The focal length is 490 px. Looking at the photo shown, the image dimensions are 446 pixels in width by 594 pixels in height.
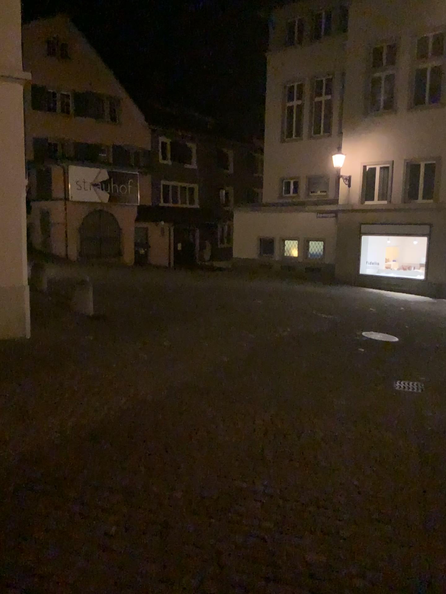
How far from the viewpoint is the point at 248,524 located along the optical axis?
2.86m

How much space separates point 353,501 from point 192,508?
1.07 m

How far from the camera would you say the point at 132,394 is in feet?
16.3

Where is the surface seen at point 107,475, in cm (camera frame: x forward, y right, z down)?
(330, -77, 124)

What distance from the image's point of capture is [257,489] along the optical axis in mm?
3309

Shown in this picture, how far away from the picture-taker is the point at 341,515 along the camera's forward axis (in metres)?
3.06

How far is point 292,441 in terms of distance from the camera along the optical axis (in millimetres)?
4207

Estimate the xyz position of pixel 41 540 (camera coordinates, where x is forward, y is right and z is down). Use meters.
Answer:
(2.53, -0.92, 1.28)

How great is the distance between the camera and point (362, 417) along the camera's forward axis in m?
4.93

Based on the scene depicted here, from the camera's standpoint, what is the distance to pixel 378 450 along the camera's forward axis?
4172 millimetres

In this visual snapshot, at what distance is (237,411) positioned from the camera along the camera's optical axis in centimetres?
480

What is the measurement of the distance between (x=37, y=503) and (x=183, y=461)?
109 cm

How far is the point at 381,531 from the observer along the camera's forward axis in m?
2.91

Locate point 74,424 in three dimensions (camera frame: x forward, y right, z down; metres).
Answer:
(4.13, -1.23, 1.12)
